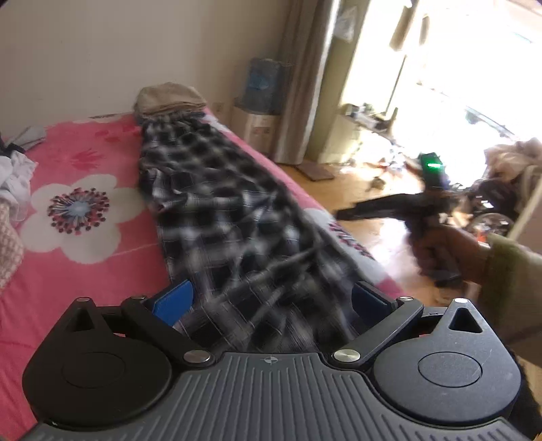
- For my depth test, please say which of pixel (299, 71) and pixel (297, 255) is the farther object.
- pixel (299, 71)
- Need depth of the bed at pixel (85, 244) from the camera. Round it.
- around 32 cm
- How do pixel (238, 99) and pixel (222, 171) compare, which is closer to the camera?
- pixel (222, 171)
- Taking pixel (281, 124) as the reference, how far behind it is pixel (364, 185) in depth? Round it.
- around 27 cm
